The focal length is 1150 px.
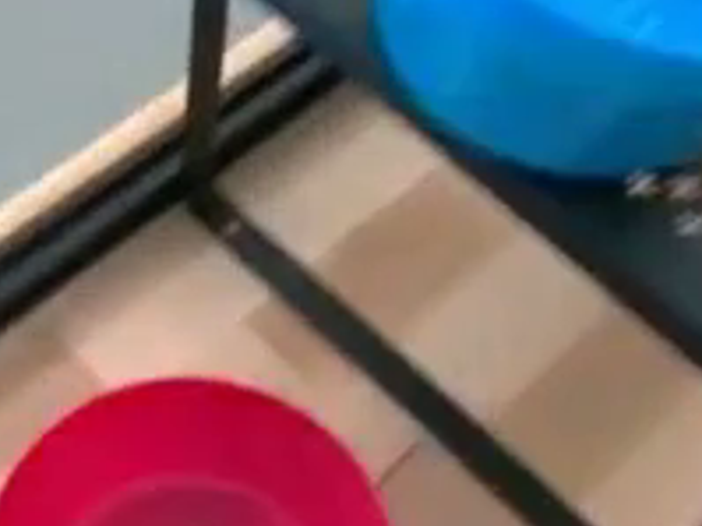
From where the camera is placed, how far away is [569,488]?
0.40 metres

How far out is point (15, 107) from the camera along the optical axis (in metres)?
1.50

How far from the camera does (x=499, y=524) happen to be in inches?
15.12

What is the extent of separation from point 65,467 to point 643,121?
190 millimetres

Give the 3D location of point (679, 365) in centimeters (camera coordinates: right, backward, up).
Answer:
(11.8, -43.0, -3.8)

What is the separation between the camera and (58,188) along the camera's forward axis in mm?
407

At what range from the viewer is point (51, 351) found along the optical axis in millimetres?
390

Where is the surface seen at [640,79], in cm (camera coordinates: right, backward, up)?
(5.8, -24.9, 3.7)

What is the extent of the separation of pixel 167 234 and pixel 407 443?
117 mm

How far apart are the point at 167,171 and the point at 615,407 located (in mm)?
182

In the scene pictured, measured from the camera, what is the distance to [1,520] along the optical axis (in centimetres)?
31.4

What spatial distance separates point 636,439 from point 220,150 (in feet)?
0.60

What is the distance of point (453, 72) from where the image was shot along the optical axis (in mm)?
271

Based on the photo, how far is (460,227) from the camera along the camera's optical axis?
1.468ft

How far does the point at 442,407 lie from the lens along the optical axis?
403 mm

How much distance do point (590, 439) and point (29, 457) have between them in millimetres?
196

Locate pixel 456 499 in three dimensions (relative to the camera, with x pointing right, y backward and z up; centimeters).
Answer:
(3.5, -38.6, -8.0)

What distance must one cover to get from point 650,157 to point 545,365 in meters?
0.15
